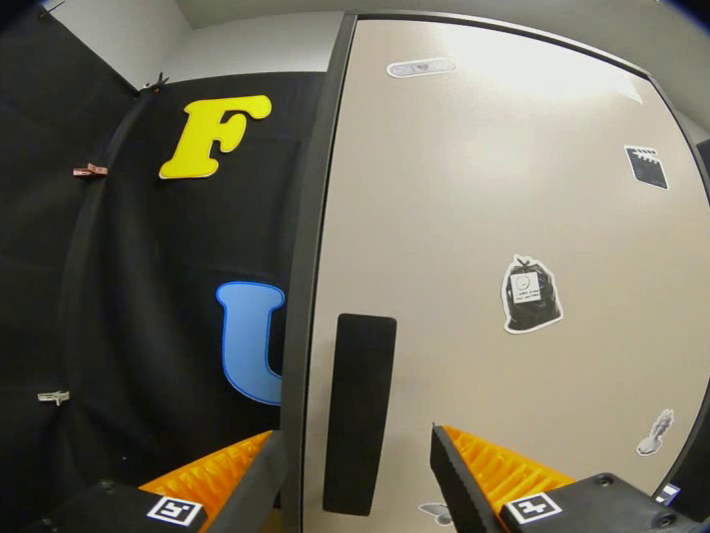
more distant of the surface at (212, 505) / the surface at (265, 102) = surface at (265, 102)
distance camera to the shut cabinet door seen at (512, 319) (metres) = 0.181
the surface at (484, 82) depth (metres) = 0.217
